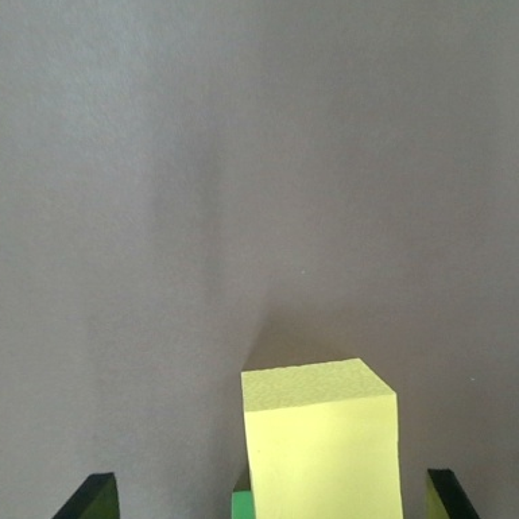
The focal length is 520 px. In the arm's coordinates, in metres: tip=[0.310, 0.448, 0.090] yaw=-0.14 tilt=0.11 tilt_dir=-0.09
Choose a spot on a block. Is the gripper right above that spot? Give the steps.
Block: pixel (322, 426)
Where the gripper would land: (269, 453)
Gap right in the image ≈ 0.020 m
Gap up in the image ≈ 0.008 m
Image right, in the arm's axes = (cos(yaw), sin(yaw)) = (cos(-0.14), sin(-0.14)) = (0.990, -0.140)
Image up, in the arm's axes = (-sin(yaw), cos(yaw)) = (0.140, 0.990)
Move = gap right × image right + gap up × image up = 0.020 × (0.990, -0.140) + 0.008 × (0.140, 0.990) = (0.021, 0.005) m
New position = tip + move = (0.310, 0.448) + (0.021, 0.005) = (0.331, 0.453) m
Distance to move = √(0.021² + 0.005²) = 0.022 m
Lined up (within 0.02 m)? 0.022 ≥ 0.02, so no
